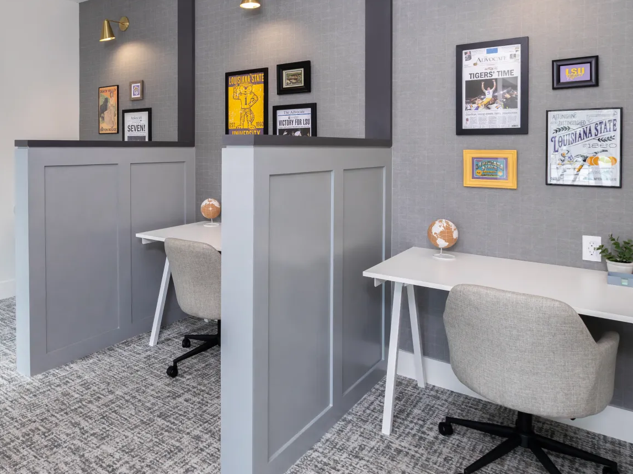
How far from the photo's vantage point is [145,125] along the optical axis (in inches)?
159

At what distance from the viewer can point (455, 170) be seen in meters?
2.83

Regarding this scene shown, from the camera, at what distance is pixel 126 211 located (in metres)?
3.16

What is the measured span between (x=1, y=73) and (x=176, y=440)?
3.31 meters

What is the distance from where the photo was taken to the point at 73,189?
2.79 m

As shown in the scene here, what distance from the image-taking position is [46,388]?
2595 mm

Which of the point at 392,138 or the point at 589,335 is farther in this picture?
the point at 392,138

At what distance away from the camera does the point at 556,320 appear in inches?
69.6

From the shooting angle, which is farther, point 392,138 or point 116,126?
point 116,126

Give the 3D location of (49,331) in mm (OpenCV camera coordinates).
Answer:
(-1495, 534, 2771)

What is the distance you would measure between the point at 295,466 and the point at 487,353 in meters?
0.87

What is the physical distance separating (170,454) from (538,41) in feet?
8.11

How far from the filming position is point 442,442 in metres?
2.41

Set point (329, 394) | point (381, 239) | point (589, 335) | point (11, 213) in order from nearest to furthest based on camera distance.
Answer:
point (589, 335) < point (329, 394) < point (381, 239) < point (11, 213)

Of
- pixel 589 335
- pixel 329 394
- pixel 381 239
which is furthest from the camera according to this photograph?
pixel 381 239

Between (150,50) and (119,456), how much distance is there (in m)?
3.05

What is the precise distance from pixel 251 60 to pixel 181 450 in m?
2.46

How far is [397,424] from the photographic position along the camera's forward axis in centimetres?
253

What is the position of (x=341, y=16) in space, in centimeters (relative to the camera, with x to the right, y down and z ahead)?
(13, -129, 308)

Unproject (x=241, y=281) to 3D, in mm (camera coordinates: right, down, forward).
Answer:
(-272, 160, 1864)

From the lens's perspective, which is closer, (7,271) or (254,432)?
(254,432)

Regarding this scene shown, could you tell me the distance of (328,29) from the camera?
10.3ft

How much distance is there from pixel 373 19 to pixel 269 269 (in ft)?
5.72
